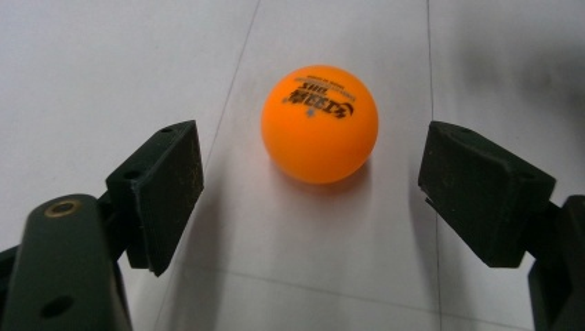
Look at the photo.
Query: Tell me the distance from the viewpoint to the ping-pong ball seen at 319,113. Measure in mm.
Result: approx. 86 mm
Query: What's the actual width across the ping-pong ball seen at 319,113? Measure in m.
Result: approx. 0.037 m
